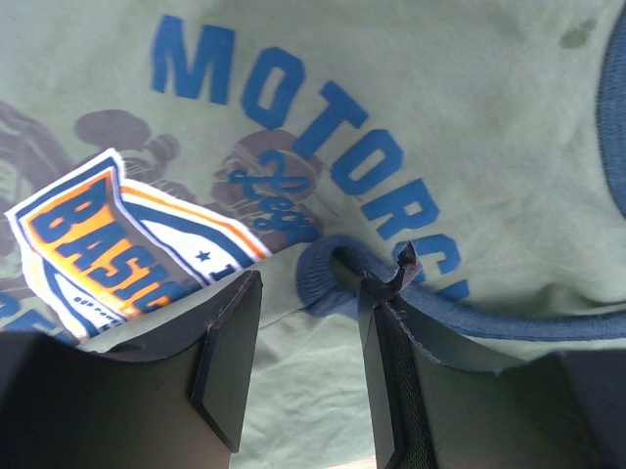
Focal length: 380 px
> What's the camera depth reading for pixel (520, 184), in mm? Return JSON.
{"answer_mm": 145}
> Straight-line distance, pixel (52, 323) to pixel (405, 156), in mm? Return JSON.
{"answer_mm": 206}
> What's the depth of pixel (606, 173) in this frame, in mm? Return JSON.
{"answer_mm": 138}
